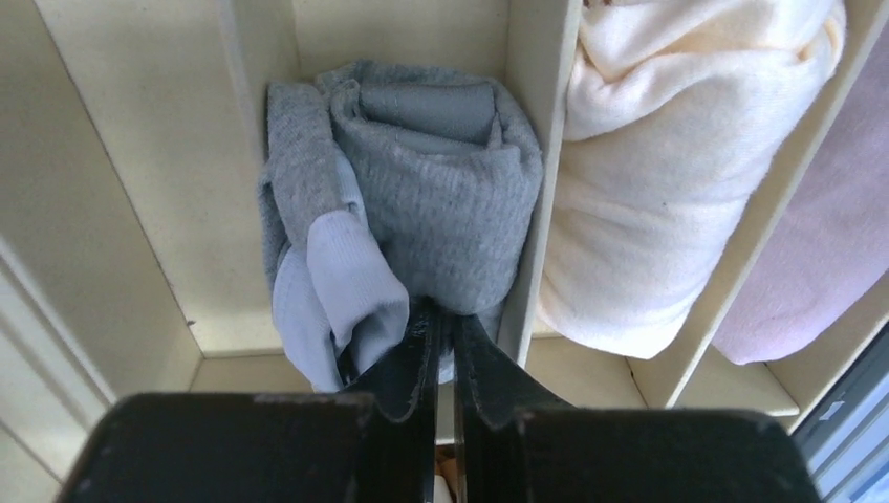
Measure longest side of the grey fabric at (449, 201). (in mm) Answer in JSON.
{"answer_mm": 67}
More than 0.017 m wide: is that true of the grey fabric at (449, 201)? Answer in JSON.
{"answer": true}
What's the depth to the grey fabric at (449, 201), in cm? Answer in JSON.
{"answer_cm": 9.2}
